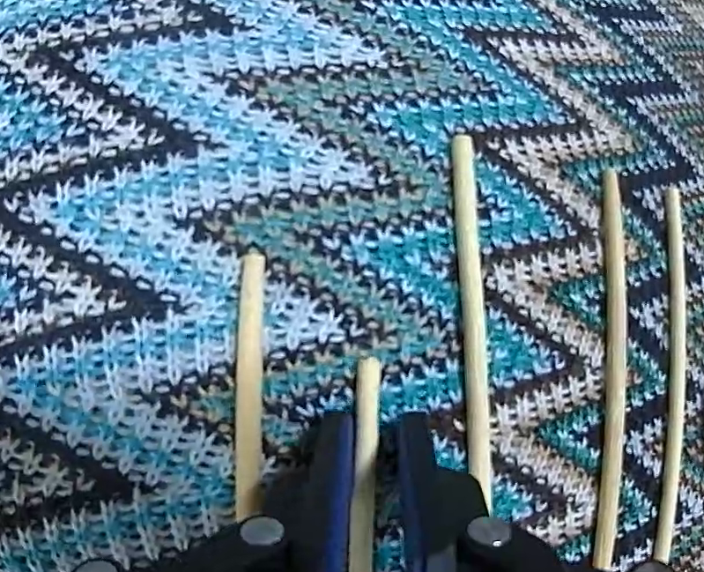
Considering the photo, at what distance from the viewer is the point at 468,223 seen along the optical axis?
0.14m

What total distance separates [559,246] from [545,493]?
7.2 cm

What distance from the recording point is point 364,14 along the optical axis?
146 millimetres

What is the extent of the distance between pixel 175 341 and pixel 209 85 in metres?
0.06

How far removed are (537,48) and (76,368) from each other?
169 millimetres

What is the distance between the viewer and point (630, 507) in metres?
0.14

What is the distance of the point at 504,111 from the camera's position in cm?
15.5

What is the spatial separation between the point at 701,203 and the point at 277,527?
0.636ft

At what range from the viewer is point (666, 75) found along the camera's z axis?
18.9 cm

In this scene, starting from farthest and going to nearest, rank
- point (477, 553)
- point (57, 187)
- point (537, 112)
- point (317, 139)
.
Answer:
point (537, 112) > point (317, 139) > point (57, 187) > point (477, 553)

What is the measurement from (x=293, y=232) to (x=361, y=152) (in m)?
0.03

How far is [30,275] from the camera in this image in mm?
106

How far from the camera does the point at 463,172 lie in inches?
5.59

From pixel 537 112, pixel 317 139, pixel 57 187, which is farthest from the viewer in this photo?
pixel 537 112

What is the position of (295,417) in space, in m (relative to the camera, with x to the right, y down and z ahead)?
(-0.013, 0.030, 0.120)

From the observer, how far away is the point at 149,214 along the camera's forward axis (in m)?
0.12

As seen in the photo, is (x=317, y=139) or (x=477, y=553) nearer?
(x=477, y=553)

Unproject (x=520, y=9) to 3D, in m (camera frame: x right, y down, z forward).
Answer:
(0.059, -0.098, 0.168)

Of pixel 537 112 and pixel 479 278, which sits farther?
pixel 537 112

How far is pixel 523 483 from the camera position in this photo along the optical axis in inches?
5.27

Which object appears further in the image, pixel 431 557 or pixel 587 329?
pixel 587 329

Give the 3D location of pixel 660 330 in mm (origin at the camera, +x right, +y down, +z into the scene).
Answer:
(103, 15, 160)

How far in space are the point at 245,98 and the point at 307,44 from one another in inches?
1.00
